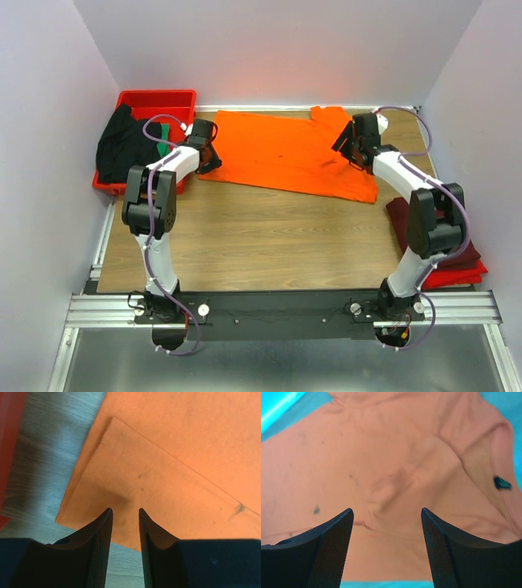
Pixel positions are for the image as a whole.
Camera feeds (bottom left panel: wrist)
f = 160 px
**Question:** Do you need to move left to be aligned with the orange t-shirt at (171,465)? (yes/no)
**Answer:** no

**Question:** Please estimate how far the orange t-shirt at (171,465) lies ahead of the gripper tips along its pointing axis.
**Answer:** The orange t-shirt at (171,465): 1.8 inches.

